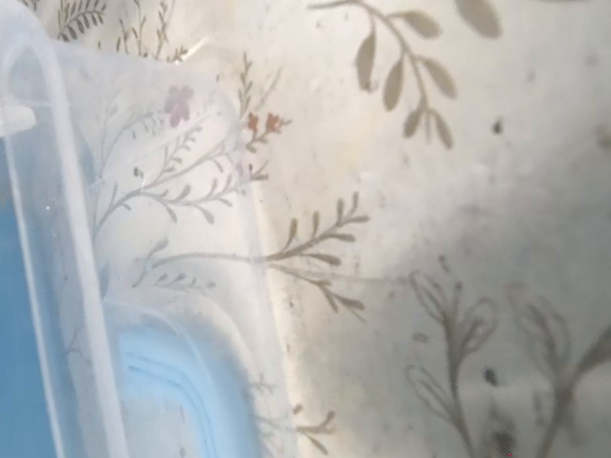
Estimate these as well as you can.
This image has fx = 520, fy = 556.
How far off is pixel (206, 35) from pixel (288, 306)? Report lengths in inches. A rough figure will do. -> That's roughly 3in.
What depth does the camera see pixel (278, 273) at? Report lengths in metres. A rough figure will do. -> About 0.12m from the camera.
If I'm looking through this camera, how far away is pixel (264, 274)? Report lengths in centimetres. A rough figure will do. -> Around 12cm.
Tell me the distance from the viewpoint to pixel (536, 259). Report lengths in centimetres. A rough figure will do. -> It's roughly 8cm from the lens.
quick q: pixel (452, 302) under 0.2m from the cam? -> yes
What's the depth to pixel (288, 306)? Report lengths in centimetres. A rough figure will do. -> Estimated at 12cm.
